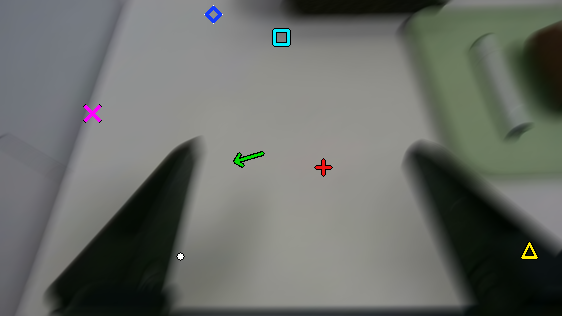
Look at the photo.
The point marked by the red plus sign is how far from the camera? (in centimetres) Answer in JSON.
{"result_cm": 30.9}
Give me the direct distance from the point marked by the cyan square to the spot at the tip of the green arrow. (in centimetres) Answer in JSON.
{"result_cm": 20.4}
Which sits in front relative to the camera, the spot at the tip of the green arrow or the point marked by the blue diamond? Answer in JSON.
{"result": "spot at the tip of the green arrow"}
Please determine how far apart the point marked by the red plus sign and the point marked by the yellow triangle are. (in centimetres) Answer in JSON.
{"result_cm": 24.1}
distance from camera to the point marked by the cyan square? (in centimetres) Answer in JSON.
{"result_cm": 40.4}
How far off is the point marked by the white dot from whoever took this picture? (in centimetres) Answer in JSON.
{"result_cm": 26.8}
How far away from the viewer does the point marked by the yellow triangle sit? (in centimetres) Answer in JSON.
{"result_cm": 6.9}
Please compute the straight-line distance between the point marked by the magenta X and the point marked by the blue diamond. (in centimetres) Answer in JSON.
{"result_cm": 22.7}
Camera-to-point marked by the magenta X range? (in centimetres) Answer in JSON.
{"result_cm": 34.6}
